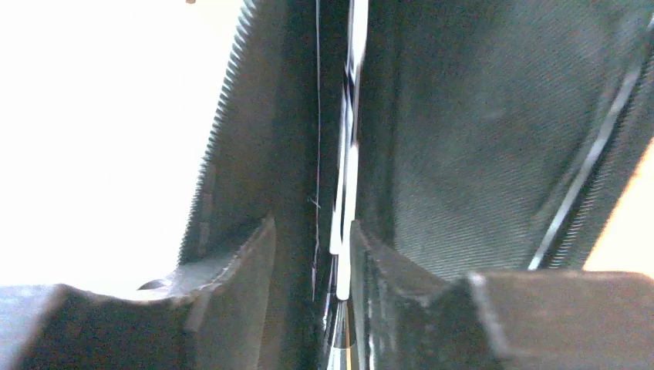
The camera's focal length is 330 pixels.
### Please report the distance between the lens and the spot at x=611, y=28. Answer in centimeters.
About 10.8 centimeters.

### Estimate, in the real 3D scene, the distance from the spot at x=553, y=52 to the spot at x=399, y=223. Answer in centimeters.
About 12.0 centimeters.

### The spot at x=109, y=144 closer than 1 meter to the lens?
Yes.

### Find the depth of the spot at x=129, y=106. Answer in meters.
About 0.691 meters.

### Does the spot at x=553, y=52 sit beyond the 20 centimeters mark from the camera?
No.

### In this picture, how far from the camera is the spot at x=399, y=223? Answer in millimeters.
About 208 millimeters.

